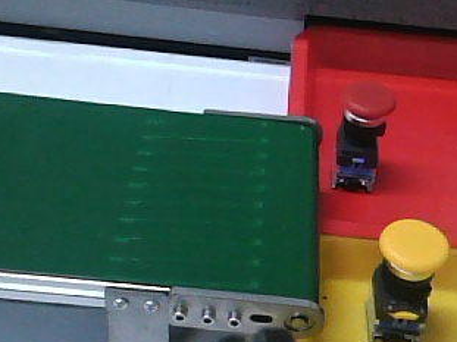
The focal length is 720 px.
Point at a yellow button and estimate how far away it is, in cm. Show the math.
Location: (415, 247)
Opposite edges: (391, 224), (435, 269)
Apparent size = √((435 - 391)² + (269 - 224)²) = 63 px
True size ≈ 3.5 cm
Distance = focal length × true size / apparent size = 720 × 3.5 / 63 = 40.0 cm
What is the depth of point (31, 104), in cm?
47.0
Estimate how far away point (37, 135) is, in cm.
44.9
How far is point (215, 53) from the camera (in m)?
0.658
